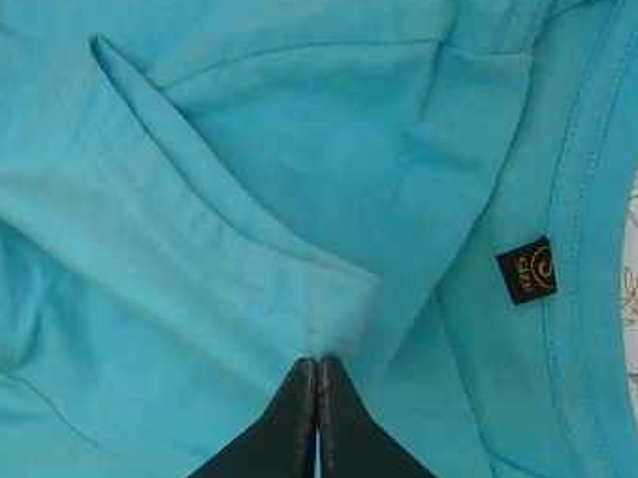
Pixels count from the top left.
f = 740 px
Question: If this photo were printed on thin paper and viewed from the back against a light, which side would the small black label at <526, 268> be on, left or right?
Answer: Left

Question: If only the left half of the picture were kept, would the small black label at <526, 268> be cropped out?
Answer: Yes

